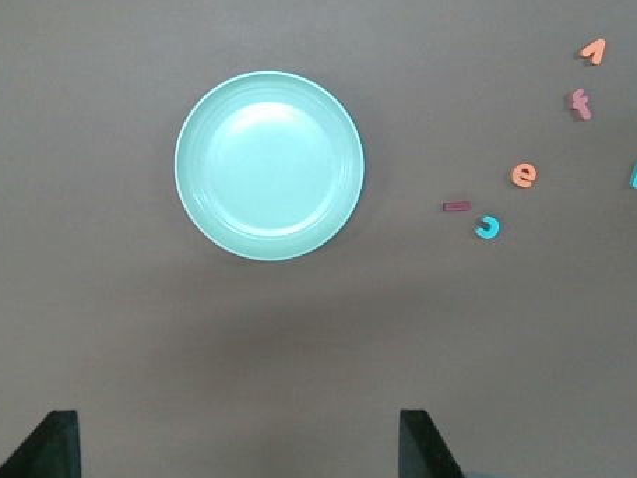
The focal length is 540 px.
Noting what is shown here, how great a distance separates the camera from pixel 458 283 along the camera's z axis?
2.047 feet

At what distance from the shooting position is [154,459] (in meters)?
0.645

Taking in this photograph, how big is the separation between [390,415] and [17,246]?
0.471 metres

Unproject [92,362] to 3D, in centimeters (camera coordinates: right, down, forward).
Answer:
(-26.3, 14.4, 61.6)

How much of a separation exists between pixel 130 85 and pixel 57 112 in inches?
3.33

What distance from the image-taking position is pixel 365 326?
627mm

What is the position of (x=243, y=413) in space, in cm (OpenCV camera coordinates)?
(-8.9, 20.4, 64.0)

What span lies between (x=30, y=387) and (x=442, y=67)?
0.591 m

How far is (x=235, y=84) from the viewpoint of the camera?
546mm

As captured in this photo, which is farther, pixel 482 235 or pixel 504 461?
pixel 504 461

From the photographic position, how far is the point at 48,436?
12.9 centimetres

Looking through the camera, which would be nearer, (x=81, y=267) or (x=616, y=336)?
(x=81, y=267)

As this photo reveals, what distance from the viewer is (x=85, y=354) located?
24.14 inches

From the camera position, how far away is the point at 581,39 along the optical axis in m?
0.576

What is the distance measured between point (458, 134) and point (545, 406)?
335mm

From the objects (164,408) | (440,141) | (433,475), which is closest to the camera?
(433,475)

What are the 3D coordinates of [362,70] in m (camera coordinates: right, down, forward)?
(0.046, -0.178, 0.569)

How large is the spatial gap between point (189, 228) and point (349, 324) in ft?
0.694

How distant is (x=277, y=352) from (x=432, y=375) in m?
0.182

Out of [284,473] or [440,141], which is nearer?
[440,141]

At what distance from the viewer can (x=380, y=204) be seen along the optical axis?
0.600m

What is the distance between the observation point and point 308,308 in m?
0.618

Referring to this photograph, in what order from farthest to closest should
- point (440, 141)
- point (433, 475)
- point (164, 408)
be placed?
point (164, 408)
point (440, 141)
point (433, 475)
